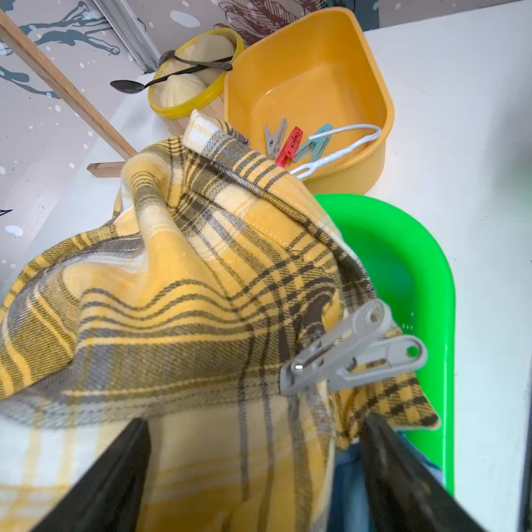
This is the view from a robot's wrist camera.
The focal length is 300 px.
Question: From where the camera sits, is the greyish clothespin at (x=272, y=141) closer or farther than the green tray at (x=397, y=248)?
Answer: farther

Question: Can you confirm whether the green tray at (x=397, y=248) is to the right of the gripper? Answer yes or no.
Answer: Yes

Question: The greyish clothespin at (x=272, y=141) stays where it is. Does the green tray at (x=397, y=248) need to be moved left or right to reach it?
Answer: left

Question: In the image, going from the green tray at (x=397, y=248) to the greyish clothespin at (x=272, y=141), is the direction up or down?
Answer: up

